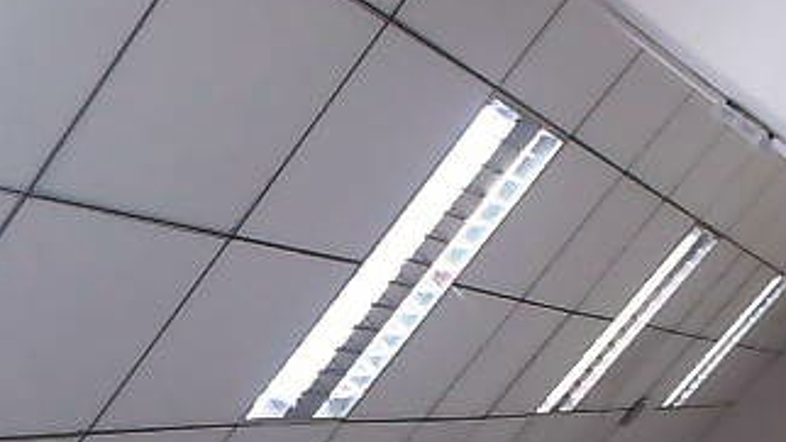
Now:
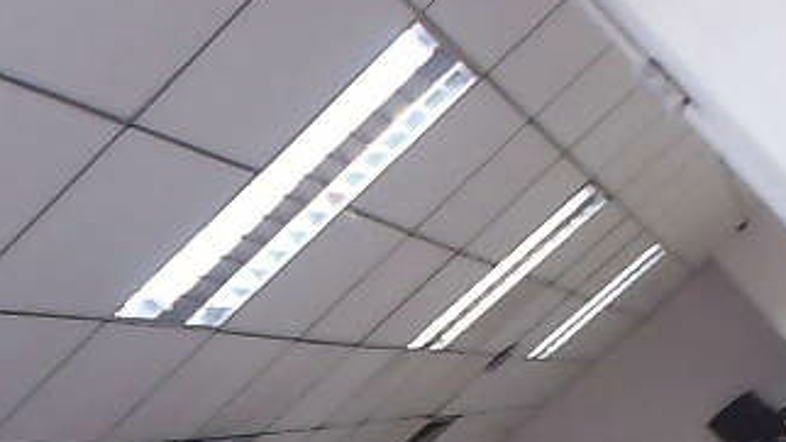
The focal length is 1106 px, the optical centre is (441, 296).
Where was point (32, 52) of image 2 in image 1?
[132, 184]
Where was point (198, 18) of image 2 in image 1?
[283, 127]
